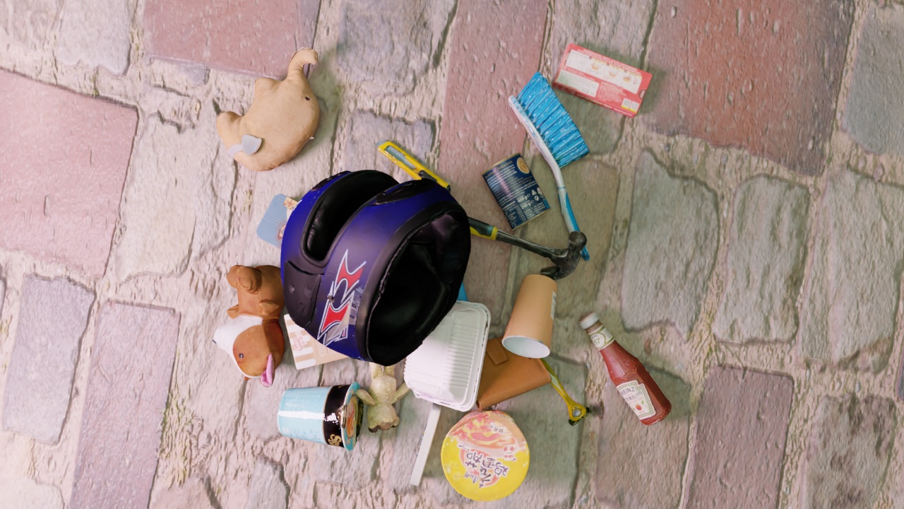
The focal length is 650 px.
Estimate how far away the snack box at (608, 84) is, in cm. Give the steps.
Endpoints: (560, 62), (644, 95)
True size: about 15.6 cm
Size in pixels = sqrt((644 - 560)^2 + (95 - 62)^2) = 90 px
Distance = focal length * true size / size in pixels = 650 * 15.6 / 90 = 112.7 cm
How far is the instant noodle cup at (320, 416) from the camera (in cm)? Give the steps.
Endpoints: (277, 414), (362, 414)
True size: about 14.2 cm
Size in pixels = 362 - 277 = 85 px
Distance = focal length * true size / size in pixels = 650 * 14.2 / 85 = 108.6 cm
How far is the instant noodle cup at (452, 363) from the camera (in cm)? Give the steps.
Endpoints: (457, 301), (437, 405)
True size: about 17.2 cm
Size in pixels = sqrt((457 - 437)^2 + (405 - 301)^2) = 106 px
Distance = focal length * true size / size in pixels = 650 * 17.2 / 106 = 105.5 cm
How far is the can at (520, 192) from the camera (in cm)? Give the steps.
Endpoints: (500, 160), (533, 219)
True size: about 11.2 cm
Size in pixels = sqrt((533 - 500)^2 + (219 - 160)^2) = 68 px
Distance = focal length * true size / size in pixels = 650 * 11.2 / 68 = 107.1 cm
